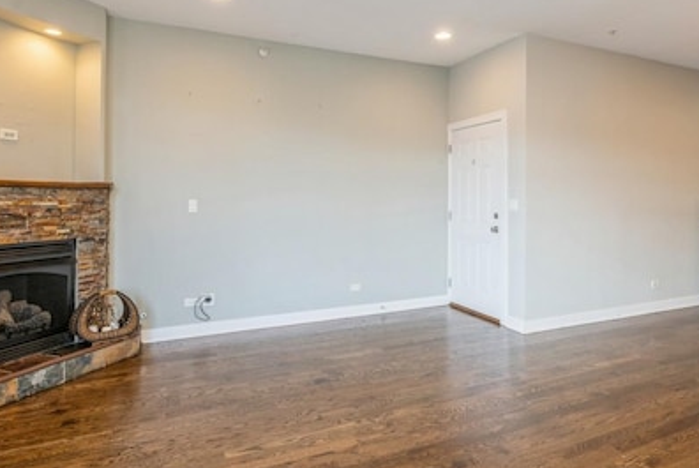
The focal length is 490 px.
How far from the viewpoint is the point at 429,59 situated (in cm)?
531

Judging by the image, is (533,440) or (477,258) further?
(477,258)

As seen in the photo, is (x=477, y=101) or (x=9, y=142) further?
(x=477, y=101)

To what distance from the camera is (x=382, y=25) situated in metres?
4.29

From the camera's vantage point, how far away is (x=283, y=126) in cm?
495

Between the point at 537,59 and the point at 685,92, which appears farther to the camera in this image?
the point at 685,92

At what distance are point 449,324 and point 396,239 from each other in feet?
3.60

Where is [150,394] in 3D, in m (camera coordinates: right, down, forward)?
(-1.28, 1.03, 3.46)

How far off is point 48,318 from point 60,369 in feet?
2.01

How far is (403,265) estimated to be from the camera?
5.59m

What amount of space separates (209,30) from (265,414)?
3.41m

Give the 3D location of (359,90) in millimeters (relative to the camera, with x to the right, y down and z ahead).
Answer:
(118, -1571, 5228)

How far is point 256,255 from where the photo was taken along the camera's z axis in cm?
497

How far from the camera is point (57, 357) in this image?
12.2ft

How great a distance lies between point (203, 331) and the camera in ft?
15.8

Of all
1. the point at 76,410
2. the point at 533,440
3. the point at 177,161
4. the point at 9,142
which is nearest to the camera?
the point at 533,440

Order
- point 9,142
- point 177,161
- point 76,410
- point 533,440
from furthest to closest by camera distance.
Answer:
point 177,161
point 9,142
point 76,410
point 533,440

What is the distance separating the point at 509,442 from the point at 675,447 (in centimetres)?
85

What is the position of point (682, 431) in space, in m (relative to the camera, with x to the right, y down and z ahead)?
(1.86, 1.09, 2.73)

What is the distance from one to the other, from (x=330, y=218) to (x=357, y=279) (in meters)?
0.73

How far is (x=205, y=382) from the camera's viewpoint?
3660 millimetres

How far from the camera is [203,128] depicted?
184 inches

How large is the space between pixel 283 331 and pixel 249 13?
2919 millimetres
